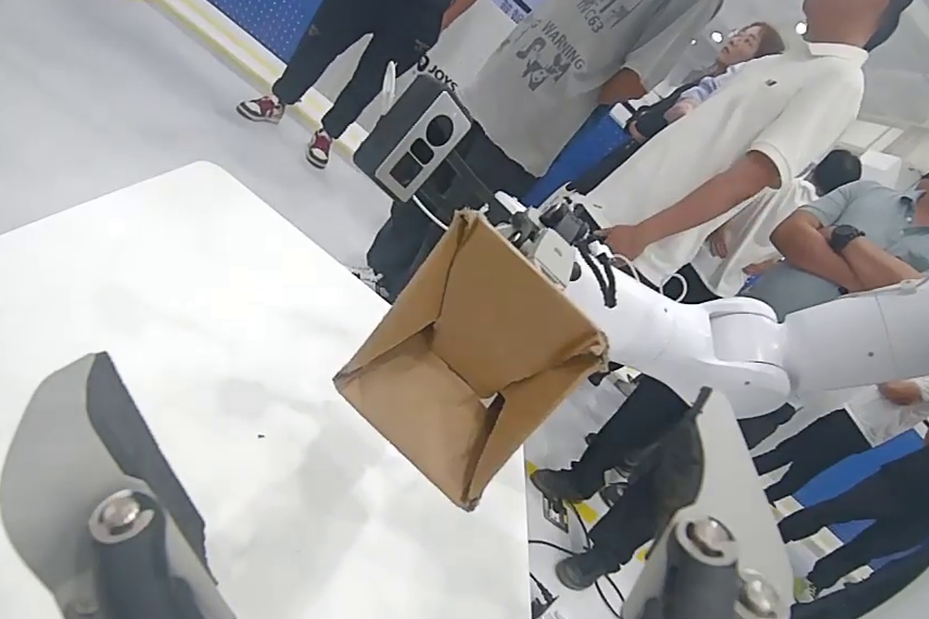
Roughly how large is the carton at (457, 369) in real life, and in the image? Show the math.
True size ≈ 8.7 cm
Opposite edges: (391, 443), (542, 275)
Apparent size = √((542 − 391)² + (443 − 275)²) = 226 px
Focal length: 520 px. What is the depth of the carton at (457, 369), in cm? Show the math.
Distance from the camera = focal length × true size ÷ apparent size = 520 × 8.7 ÷ 226 = 20.0 cm
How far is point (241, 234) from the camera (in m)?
0.629
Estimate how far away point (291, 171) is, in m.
2.276
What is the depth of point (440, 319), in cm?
21.4
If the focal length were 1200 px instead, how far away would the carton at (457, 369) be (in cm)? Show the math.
Distance from the camera = focal length × true size ÷ apparent size = 1200 × 8.7 ÷ 226 = 46.2 cm
